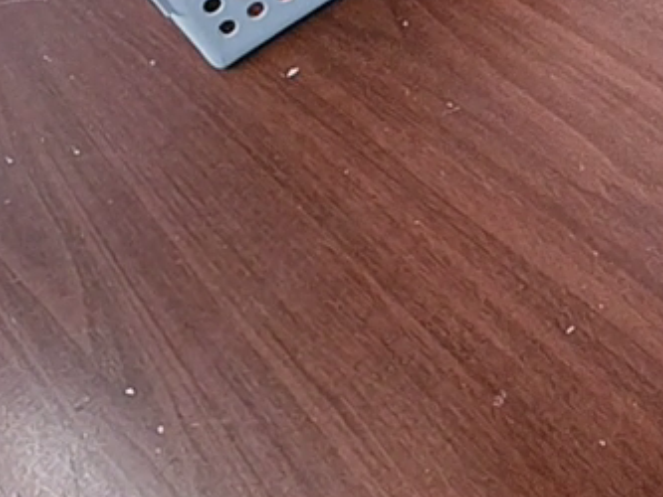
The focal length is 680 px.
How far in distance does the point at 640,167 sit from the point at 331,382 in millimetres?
134

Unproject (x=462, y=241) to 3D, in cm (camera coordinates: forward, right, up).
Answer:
(23.5, 4.6, 0.3)

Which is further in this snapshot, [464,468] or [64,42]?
[64,42]

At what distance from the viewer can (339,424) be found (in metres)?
0.219

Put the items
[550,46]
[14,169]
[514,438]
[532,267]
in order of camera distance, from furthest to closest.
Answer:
[14,169]
[550,46]
[532,267]
[514,438]

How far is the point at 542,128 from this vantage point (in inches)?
9.61

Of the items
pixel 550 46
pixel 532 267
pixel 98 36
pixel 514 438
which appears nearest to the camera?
pixel 514 438

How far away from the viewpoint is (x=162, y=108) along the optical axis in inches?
12.03

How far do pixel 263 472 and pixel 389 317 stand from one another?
68mm

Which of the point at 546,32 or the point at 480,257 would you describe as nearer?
the point at 480,257

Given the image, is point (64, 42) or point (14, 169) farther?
point (64, 42)

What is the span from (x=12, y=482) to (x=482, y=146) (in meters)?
0.231

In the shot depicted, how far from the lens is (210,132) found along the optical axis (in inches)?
11.42

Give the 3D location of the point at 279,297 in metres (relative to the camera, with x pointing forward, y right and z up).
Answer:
(0.246, -0.019, -0.018)

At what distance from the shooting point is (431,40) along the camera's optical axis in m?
0.276

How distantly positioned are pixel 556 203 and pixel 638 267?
36 millimetres

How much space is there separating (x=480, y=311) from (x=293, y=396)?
7.0cm

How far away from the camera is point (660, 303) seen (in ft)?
0.673

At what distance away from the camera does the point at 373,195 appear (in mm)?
253

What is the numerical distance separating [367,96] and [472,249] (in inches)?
3.21

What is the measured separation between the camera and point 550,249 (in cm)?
22.4

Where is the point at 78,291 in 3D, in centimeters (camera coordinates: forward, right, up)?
(27.6, -10.8, -1.7)

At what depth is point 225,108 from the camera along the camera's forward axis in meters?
0.293
